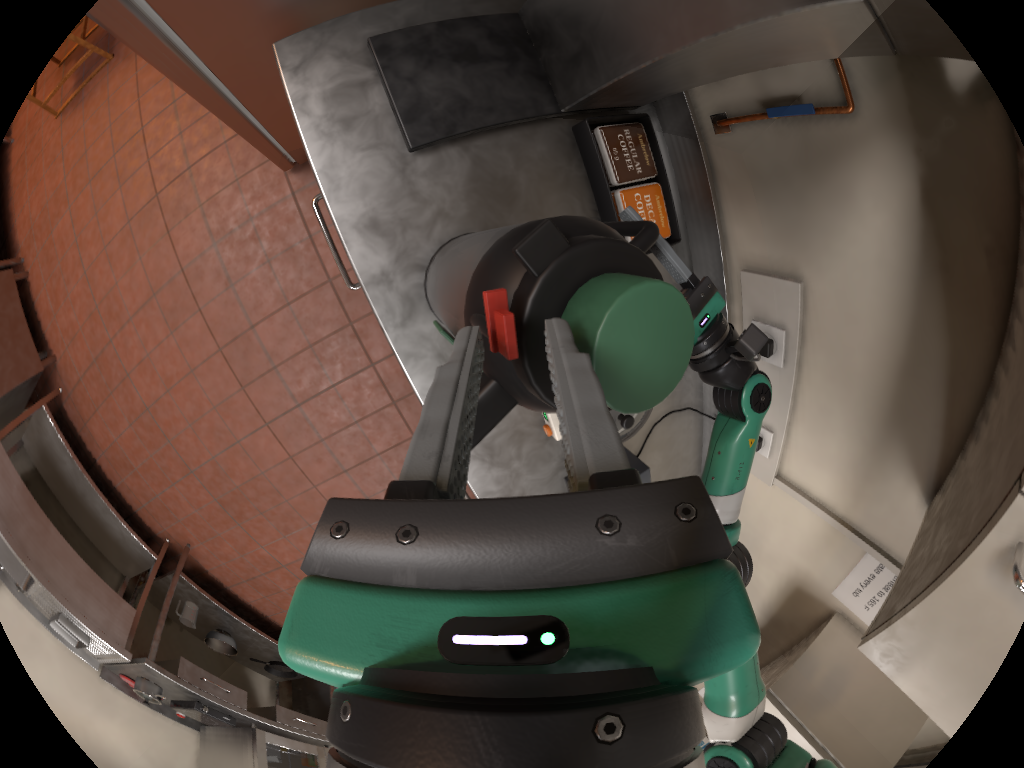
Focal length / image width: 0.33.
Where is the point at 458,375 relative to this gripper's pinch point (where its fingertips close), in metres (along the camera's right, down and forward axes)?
(-0.021, 0.020, -0.043)

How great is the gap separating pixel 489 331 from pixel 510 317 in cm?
2.1

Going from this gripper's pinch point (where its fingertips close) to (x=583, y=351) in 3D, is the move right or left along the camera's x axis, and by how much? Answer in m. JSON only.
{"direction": "right", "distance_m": 0.037}

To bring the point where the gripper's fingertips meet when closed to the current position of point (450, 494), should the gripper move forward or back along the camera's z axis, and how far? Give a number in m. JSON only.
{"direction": "back", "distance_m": 0.085}

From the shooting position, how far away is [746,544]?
0.87 meters

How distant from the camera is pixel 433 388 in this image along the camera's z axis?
0.12 meters

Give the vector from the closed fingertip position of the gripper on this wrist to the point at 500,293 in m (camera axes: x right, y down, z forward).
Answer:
(-0.007, -0.024, 0.007)

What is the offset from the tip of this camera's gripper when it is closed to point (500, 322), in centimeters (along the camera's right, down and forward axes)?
(-0.7, -0.8, 0.2)

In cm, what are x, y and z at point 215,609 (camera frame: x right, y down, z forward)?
(-183.9, 139.9, 119.2)

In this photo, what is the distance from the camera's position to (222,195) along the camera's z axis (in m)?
0.86

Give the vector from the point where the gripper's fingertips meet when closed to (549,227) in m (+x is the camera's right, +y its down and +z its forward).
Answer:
(0.020, -0.066, 0.012)

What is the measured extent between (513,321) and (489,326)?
0.02 m

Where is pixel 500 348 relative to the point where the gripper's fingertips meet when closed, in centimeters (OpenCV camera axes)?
(-0.7, 0.4, 1.3)

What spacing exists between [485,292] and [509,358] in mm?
37

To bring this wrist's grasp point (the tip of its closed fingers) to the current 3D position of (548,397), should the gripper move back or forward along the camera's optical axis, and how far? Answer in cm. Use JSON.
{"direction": "forward", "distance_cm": 5.1}

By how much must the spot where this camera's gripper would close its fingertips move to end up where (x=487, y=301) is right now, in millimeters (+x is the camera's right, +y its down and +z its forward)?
(-14, -20, 6)

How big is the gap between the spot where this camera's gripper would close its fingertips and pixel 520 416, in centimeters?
47.4

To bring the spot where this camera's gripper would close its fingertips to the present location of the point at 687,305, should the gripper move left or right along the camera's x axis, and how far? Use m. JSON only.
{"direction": "right", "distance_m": 0.103}

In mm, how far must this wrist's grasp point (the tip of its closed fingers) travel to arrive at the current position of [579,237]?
87

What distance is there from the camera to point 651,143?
48.2 centimetres
